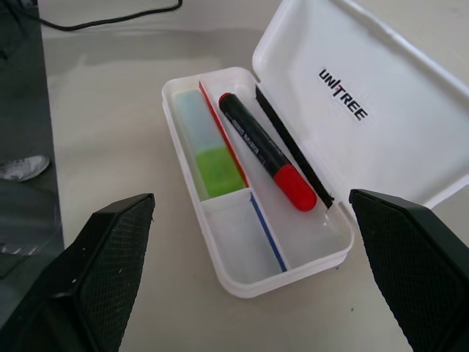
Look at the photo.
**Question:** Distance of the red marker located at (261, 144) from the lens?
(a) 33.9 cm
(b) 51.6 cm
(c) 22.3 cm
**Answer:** c

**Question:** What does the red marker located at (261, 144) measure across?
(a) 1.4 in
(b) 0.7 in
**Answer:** b

